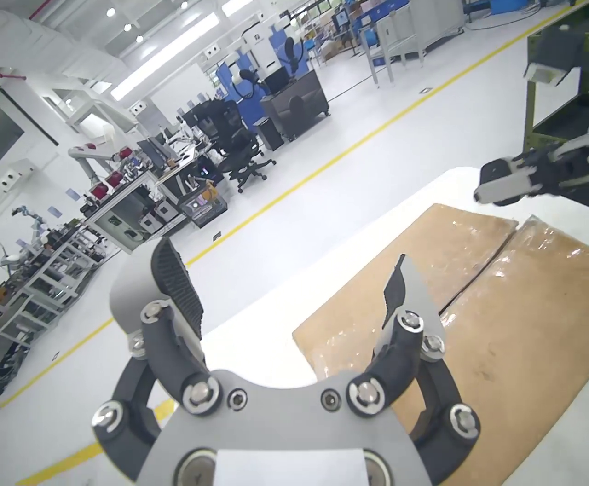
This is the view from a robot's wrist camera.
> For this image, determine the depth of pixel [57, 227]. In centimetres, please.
433.1
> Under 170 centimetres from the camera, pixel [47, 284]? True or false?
False
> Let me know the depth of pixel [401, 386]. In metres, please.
0.064
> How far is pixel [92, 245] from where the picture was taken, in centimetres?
430.7
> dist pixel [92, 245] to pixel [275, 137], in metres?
4.245
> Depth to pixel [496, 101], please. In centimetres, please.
165.8
